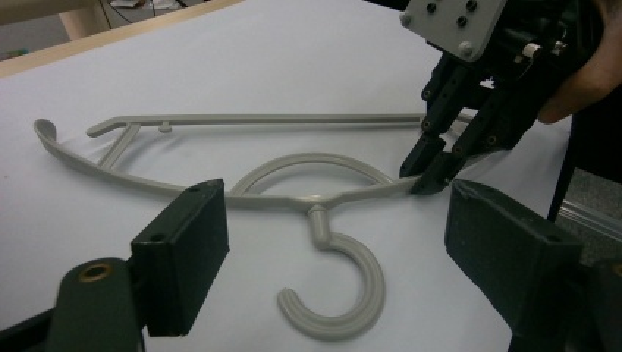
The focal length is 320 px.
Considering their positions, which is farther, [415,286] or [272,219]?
[272,219]

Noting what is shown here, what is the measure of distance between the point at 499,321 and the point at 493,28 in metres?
0.162

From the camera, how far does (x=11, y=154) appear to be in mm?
254

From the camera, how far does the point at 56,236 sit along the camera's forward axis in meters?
0.204

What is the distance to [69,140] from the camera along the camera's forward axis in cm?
27.1

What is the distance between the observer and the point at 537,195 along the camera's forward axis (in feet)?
0.851

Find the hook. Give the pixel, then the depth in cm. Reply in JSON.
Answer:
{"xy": [336, 327], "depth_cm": 17.4}

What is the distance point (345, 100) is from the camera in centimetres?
34.1

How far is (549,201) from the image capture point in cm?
25.5

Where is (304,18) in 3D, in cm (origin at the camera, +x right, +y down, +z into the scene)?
(-1.1, -24.9, 50.1)

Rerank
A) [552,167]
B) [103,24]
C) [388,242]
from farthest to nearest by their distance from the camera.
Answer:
1. [103,24]
2. [552,167]
3. [388,242]

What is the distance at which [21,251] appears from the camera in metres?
0.196

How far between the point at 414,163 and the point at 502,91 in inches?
3.02

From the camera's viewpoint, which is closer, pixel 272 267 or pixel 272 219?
pixel 272 267

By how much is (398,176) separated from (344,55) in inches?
8.75

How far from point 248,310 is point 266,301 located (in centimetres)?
1.1

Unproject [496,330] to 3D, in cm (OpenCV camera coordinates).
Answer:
(10.6, 8.8, 18.0)

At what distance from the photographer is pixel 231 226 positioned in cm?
21.9
